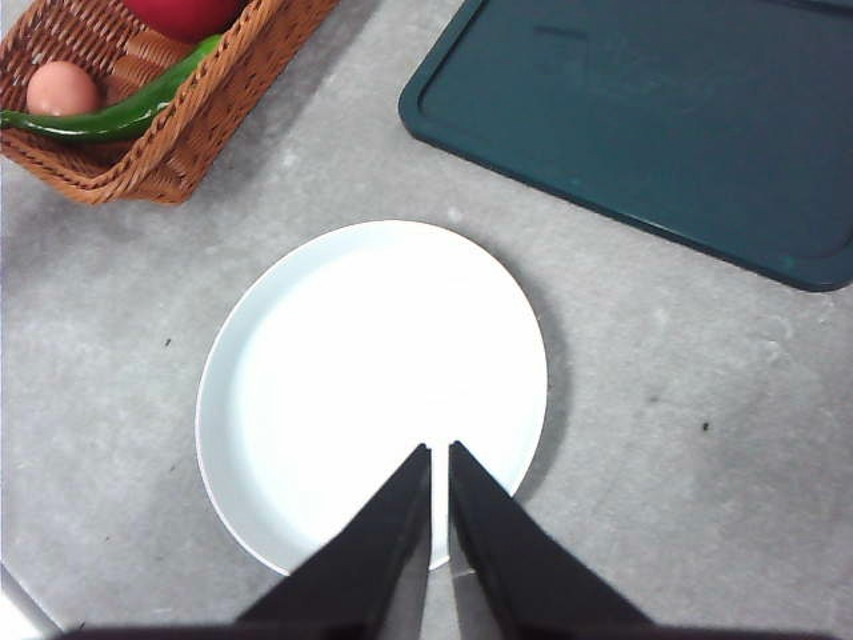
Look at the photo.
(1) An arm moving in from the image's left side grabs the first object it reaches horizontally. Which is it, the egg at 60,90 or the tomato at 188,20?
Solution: The egg.
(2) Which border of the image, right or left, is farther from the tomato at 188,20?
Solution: Right.
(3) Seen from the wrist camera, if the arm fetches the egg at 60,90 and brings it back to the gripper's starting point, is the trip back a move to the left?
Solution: No.
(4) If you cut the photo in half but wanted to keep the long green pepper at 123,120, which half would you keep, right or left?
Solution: Left.
